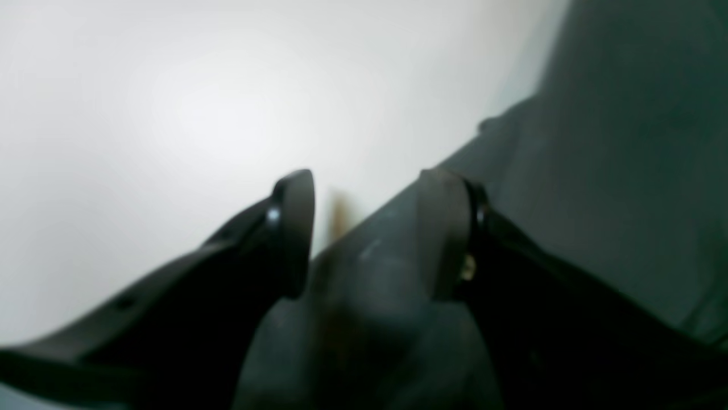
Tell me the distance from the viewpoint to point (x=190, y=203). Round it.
12 cm
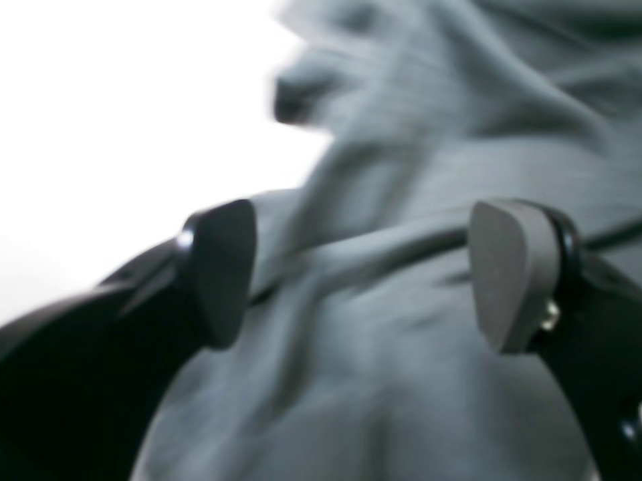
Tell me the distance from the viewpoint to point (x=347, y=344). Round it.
23 cm
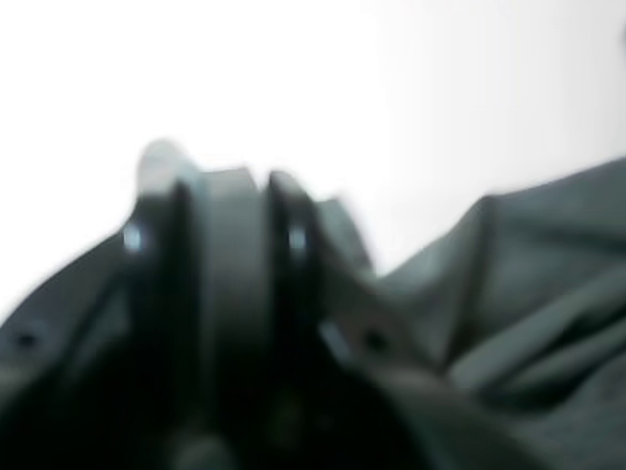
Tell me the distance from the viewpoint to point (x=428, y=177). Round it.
35 cm
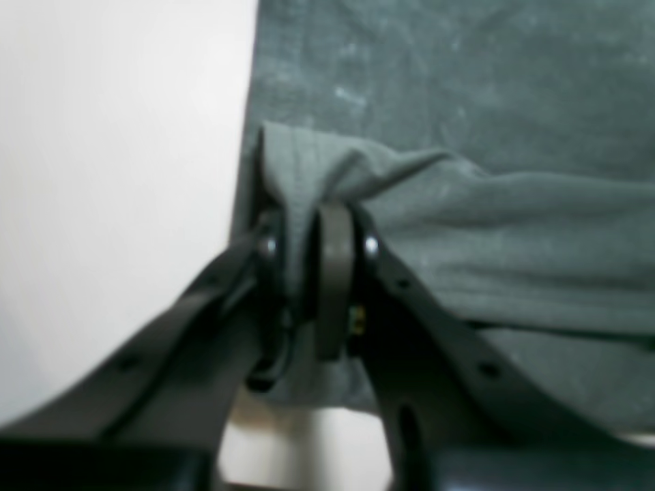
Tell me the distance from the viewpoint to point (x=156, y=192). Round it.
13 cm
